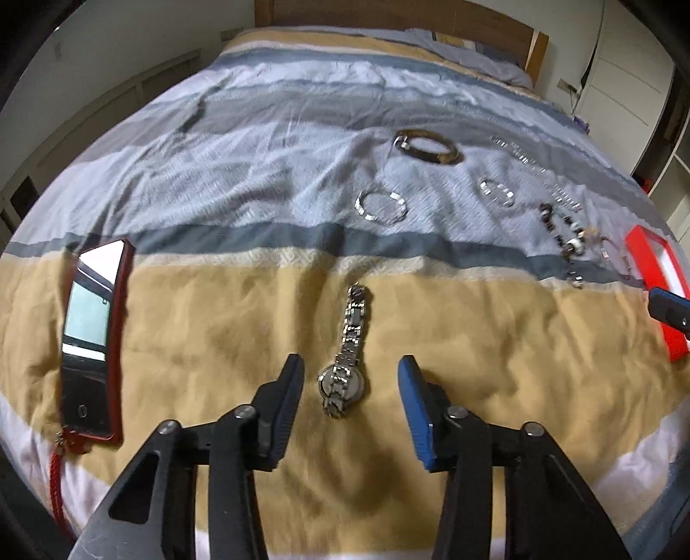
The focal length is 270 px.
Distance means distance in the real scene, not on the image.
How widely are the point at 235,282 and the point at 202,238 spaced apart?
5.2cm

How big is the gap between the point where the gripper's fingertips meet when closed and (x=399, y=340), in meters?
0.030

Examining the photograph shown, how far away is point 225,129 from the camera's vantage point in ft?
0.862

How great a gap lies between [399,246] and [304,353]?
0.304ft

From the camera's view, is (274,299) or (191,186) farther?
(191,186)

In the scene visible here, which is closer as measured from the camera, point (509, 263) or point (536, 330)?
point (536, 330)

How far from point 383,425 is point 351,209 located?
14.6 cm

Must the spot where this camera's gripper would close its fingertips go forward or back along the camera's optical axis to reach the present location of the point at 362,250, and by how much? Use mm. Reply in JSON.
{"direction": "forward", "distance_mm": 39}

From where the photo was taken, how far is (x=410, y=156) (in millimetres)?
240

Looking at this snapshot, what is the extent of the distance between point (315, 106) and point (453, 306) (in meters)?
0.333

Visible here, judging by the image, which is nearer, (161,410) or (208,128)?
(161,410)

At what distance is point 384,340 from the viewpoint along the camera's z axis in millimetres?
140

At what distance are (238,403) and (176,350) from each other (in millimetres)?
52

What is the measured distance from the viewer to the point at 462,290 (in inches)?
6.23

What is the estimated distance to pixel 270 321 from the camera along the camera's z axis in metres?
0.142

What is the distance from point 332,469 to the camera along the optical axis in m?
0.104

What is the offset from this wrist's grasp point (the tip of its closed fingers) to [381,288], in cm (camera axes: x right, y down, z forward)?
(1.9, -3.8, 2.5)

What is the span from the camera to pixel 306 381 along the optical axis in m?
0.129

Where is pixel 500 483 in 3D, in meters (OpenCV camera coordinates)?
(0.080, 0.101, 0.097)

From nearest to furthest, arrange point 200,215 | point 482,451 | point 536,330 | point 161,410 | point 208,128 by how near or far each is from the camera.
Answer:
point 482,451, point 161,410, point 536,330, point 200,215, point 208,128

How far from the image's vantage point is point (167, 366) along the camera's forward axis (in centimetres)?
12.5

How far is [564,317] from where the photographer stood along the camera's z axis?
0.514ft

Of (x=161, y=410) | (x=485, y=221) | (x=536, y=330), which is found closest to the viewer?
(x=161, y=410)

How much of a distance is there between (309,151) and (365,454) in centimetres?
25.0

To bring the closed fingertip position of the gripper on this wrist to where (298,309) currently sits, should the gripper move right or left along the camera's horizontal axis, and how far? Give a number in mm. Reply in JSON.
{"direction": "left", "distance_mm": 29}

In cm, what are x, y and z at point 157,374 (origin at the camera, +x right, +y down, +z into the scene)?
(-11.6, 4.9, 12.3)

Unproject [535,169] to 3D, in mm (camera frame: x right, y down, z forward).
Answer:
(262, -175, 278)
